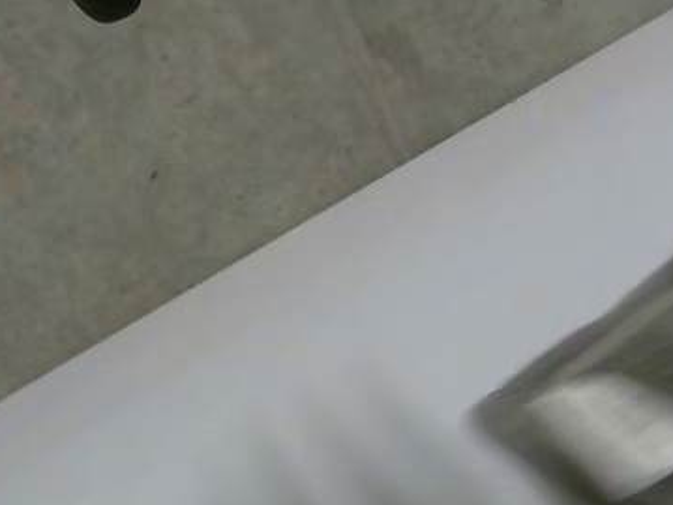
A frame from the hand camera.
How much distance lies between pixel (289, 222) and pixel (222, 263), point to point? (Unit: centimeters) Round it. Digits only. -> 7
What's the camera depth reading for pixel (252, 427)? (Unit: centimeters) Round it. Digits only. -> 38
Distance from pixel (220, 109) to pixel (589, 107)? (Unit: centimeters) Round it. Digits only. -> 31
